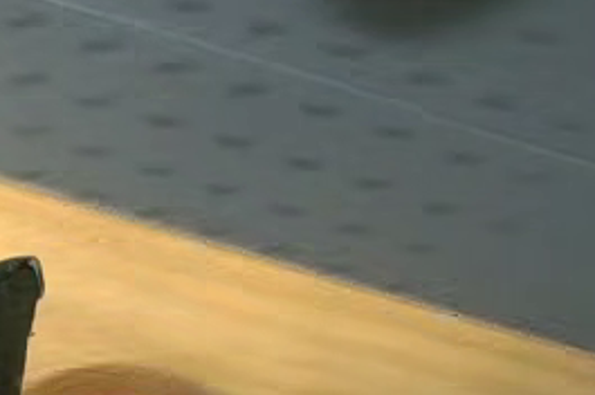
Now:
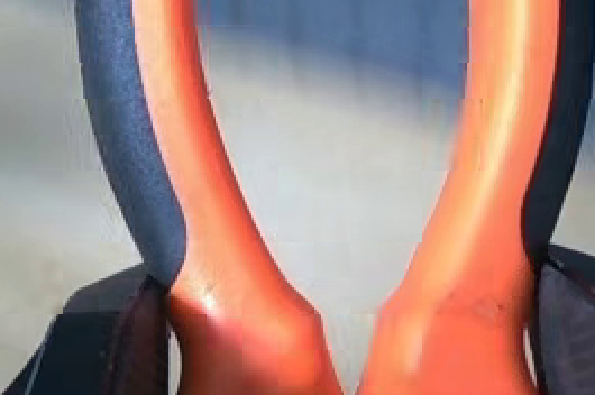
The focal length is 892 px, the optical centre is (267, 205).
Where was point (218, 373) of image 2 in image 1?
moved
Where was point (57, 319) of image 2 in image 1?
on the gripper
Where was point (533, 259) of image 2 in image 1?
on the gripper
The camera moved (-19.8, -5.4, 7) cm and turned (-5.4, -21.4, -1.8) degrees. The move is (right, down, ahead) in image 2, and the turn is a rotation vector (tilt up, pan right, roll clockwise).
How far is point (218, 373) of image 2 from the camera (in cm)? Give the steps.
Same point in image 1: it moved, so can't triangulate
Estimated depth ≈ 8.7 cm
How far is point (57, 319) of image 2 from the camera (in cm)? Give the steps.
Same point in image 1: it moves with the camera, so can't triangulate
Estimated depth ≈ 8.3 cm
